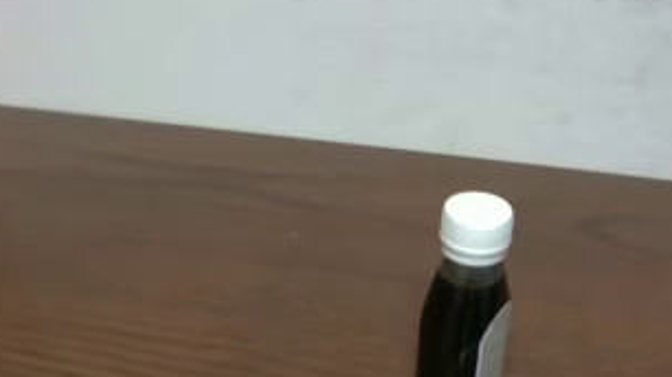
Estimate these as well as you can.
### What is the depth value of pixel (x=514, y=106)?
Close to 59.2 centimetres.

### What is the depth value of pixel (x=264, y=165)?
Close to 60.5 centimetres.

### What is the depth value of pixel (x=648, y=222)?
Close to 51.8 centimetres.

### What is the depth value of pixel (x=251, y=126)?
Close to 66.9 centimetres.

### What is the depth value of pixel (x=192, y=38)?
Close to 64.7 centimetres.

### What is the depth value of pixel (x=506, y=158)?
Close to 61.3 centimetres.

